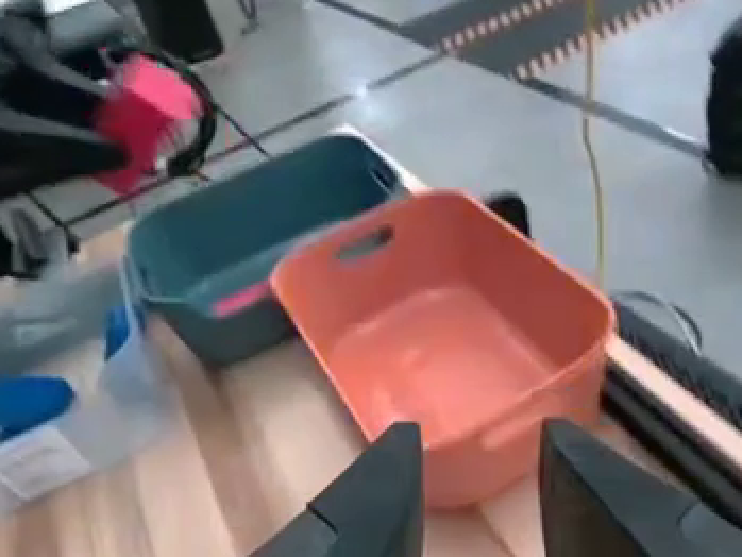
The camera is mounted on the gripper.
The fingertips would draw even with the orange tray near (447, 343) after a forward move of 14 in.
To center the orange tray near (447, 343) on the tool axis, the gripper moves 1 in right and 5 in down.
